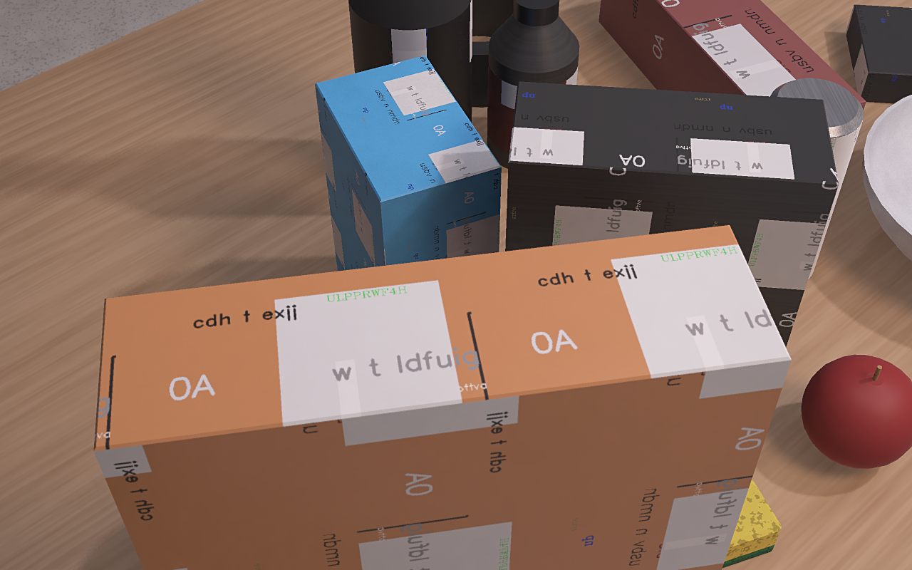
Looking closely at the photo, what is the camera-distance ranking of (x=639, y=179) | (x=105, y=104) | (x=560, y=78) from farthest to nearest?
(x=105, y=104) > (x=560, y=78) > (x=639, y=179)

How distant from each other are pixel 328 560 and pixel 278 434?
2.88 inches

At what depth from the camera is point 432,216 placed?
579 mm

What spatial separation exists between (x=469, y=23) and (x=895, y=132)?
0.31 meters

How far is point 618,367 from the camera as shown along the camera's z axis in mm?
329

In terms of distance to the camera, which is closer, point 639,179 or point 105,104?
point 639,179

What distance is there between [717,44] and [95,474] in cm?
49.8

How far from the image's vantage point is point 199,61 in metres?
0.90

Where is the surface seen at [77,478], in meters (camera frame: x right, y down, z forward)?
(-0.212, 0.109, 0.637)

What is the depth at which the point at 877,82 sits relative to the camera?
2.775 ft

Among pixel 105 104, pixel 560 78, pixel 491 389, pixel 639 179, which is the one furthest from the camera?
pixel 105 104

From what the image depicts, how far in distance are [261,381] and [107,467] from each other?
0.159 feet

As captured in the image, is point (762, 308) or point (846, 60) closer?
point (762, 308)

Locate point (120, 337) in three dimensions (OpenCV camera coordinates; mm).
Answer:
(-100, 16, 338)

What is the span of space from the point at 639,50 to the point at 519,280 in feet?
1.87

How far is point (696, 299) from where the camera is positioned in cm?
34.6

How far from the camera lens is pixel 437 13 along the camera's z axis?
66.7cm

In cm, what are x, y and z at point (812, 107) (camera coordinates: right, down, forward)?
(16.8, -8.4, 53.6)

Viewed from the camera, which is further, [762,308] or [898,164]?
[898,164]

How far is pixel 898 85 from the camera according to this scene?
33.28 inches

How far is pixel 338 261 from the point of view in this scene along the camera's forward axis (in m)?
0.72

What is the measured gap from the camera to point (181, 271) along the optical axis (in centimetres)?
74.5

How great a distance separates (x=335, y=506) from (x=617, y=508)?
9.5cm
